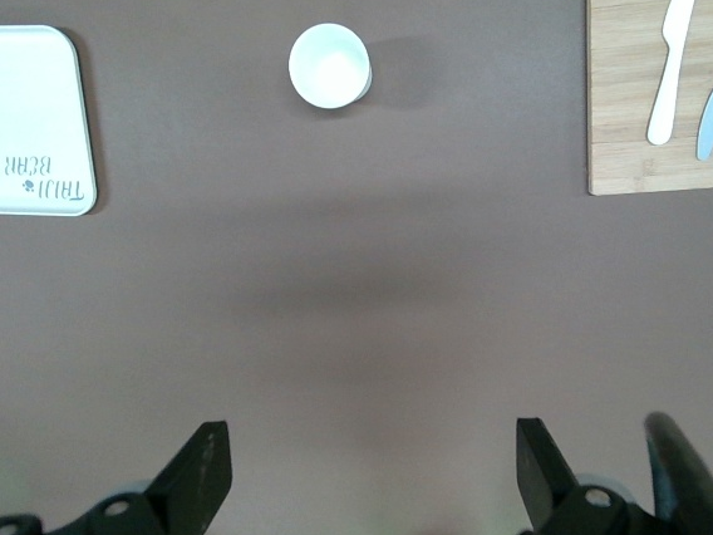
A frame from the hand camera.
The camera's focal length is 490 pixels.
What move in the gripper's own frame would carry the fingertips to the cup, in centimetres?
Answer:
Left 6.1 cm, up 20.6 cm, forward 35.4 cm
